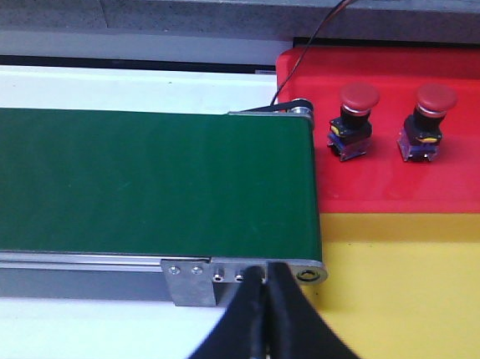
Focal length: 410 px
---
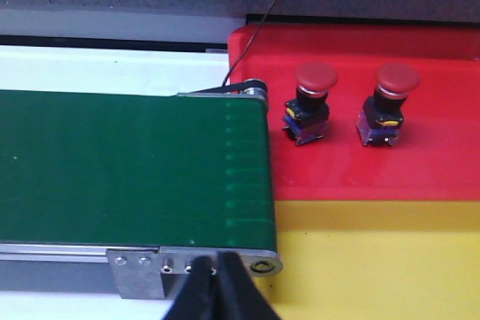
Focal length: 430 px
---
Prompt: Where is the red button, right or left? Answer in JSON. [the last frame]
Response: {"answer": "right"}

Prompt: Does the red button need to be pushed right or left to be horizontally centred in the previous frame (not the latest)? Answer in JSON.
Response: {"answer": "left"}

